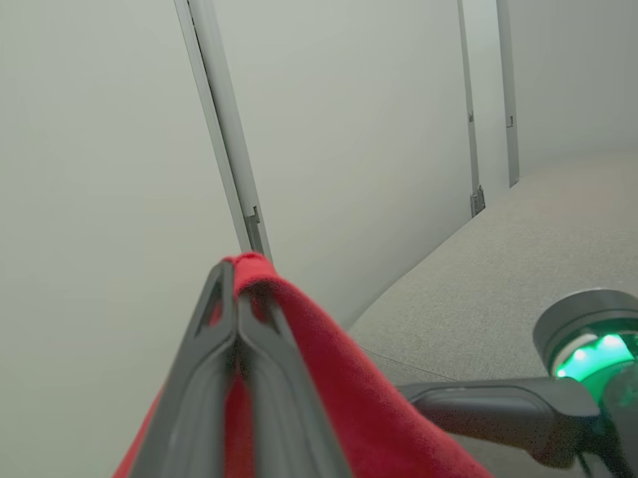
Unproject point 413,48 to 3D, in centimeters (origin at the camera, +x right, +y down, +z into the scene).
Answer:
(26.0, -53.6, 118.0)

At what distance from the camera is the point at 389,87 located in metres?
1.09

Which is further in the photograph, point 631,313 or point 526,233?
point 526,233

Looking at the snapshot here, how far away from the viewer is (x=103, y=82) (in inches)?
19.81

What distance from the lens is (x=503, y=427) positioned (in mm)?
122

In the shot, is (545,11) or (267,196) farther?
(545,11)

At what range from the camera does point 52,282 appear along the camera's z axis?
1.510 feet

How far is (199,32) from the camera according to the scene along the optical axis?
0.63 meters

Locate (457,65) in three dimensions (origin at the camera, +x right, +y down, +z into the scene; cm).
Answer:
(45.1, -57.7, 141.8)

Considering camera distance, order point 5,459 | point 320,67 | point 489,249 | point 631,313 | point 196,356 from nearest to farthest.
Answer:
point 196,356
point 631,313
point 5,459
point 489,249
point 320,67

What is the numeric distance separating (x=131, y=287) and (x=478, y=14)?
56.36 inches

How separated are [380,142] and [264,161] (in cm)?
42.1

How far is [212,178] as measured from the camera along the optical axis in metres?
0.66

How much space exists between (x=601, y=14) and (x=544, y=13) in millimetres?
148

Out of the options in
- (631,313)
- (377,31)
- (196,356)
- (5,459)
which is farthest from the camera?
(377,31)

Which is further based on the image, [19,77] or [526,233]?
[526,233]

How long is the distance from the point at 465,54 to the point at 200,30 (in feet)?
3.67

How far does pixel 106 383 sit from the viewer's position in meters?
0.52

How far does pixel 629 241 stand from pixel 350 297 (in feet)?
1.80

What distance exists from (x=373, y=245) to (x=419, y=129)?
1.302 feet

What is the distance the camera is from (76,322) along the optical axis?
0.49 m

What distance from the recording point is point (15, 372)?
0.43 meters

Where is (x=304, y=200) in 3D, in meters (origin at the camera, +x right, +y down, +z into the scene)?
(-0.033, -0.082, 0.857)
